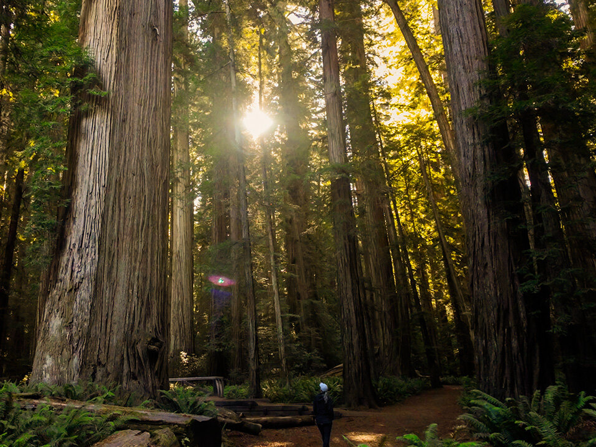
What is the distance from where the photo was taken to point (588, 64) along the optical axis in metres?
7.17

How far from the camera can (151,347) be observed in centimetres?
532

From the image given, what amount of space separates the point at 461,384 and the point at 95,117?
688 inches

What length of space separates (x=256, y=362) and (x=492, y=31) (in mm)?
11627

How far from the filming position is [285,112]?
19879mm

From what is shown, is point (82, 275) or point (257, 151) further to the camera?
point (257, 151)

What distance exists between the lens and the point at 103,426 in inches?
131

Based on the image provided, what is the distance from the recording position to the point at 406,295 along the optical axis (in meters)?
17.3

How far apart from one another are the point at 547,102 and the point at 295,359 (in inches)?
539

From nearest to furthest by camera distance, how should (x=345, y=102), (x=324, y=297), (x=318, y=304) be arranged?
(x=345, y=102) → (x=318, y=304) → (x=324, y=297)

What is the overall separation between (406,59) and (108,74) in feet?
48.2

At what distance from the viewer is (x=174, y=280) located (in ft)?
54.0

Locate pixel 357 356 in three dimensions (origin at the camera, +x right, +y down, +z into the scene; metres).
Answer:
(1.67, 3.78, 11.34)

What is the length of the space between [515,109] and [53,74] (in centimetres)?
815

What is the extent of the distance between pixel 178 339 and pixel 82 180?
11.9m

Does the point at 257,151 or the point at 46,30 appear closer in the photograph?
the point at 46,30

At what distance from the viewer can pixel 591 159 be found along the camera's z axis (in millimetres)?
7291

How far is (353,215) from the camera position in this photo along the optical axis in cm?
1234

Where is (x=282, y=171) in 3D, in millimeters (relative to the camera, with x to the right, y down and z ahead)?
(-849, -2695, 20300)

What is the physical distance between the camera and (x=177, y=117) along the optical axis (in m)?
16.2

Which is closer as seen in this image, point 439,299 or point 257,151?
point 257,151

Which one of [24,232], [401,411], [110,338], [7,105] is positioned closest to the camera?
[110,338]

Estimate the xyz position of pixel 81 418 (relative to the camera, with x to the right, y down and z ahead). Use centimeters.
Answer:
(-185, 167, 317)
